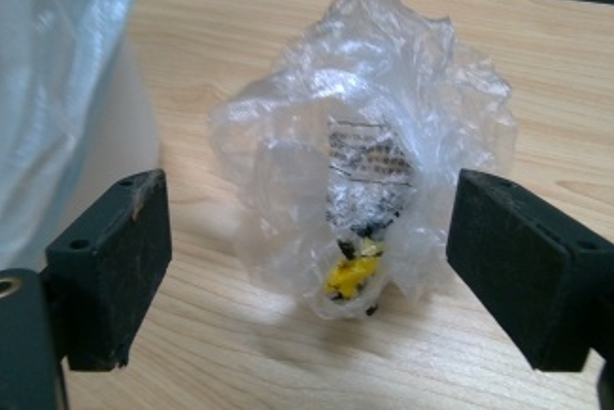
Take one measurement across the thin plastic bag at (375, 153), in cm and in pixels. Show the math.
Physical size ≈ 12.0 cm
Edges: (250, 269), (482, 55)
Size in pixels = √((482 − 250)² + (269 − 55)²) = 316 px
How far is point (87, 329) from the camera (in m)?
0.07
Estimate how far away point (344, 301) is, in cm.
13.3
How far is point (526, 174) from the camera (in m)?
0.20
